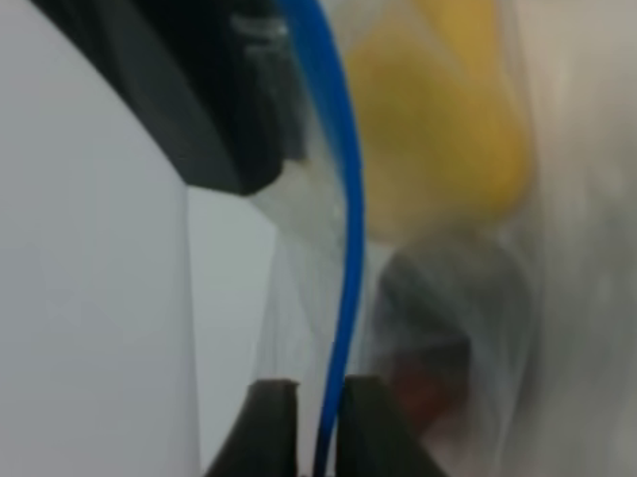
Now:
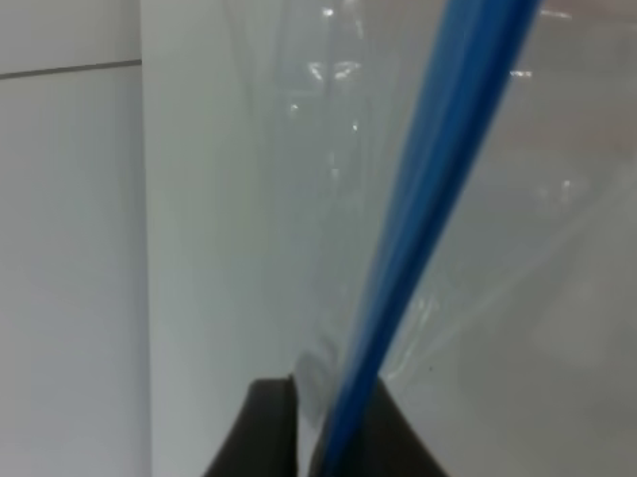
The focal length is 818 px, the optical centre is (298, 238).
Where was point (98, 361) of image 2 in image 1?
out of view
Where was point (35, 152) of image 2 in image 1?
out of view
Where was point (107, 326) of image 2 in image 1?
out of view
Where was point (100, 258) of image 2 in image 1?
out of view
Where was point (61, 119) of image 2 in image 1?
out of view
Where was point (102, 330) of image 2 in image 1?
out of view
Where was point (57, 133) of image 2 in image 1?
out of view
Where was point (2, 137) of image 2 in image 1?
out of view
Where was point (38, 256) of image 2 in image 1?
out of view
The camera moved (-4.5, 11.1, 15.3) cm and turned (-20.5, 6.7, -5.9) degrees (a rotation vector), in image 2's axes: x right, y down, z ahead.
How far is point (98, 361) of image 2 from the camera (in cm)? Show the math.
In image 1: out of view, so can't triangulate
Depth ≈ 60.2 cm
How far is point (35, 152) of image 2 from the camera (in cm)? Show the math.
In image 1: out of view, so can't triangulate
Depth ≈ 49.7 cm
